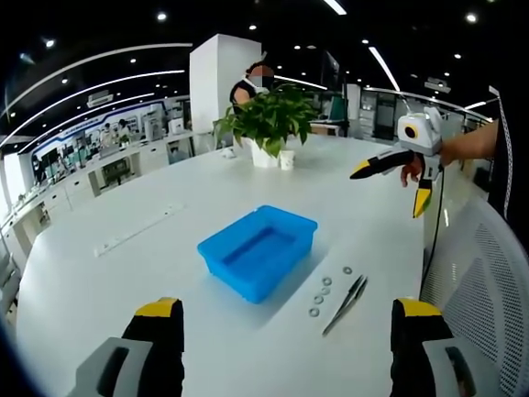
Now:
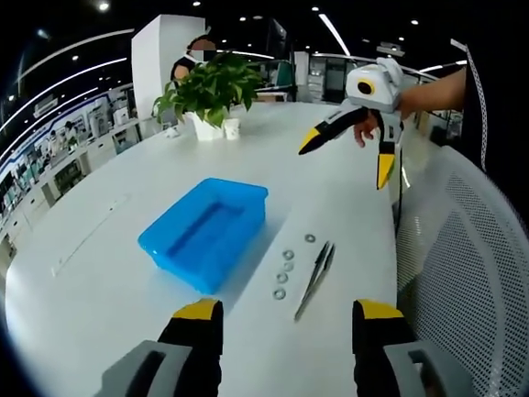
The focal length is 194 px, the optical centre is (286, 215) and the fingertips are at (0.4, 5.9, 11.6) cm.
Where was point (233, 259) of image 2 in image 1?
[279, 278]
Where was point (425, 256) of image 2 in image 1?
[446, 296]
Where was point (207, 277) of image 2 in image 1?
[256, 289]
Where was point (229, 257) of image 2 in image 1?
[277, 275]
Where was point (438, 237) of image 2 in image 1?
[460, 281]
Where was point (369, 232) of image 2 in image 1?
[400, 270]
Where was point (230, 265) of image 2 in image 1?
[276, 282]
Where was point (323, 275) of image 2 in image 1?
[353, 302]
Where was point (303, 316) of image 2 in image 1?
[330, 332]
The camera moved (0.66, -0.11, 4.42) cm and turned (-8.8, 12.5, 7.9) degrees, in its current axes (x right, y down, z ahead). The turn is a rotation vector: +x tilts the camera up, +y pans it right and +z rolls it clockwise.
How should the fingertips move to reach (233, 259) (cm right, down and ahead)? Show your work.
Match in image 1: (279, 278)
Lens distortion: too large to triangulate
Depth ≈ 23.4 cm
Right of the camera ≈ -6.7 cm
Down from the camera ≈ 5.6 cm
From the fingertips = (right, down, depth) - fingertips = (-6.7, 5.6, 23.4) - (0.4, 5.9, 11.6) = (-7.1, -0.3, 11.8) cm
Would the fingertips close on that exact spot? no
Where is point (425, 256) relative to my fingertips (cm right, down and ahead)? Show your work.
Match in image 1: (446, 296)
Lens distortion: too large to triangulate
Depth ≈ 22.8 cm
Right of the camera ≈ 20.7 cm
Down from the camera ≈ 6.0 cm
From the fingertips = (right, down, depth) - fingertips = (20.7, 6.0, 22.8) - (0.4, 5.9, 11.6) = (20.3, 0.1, 11.2) cm
Would the fingertips close on that exact spot? no
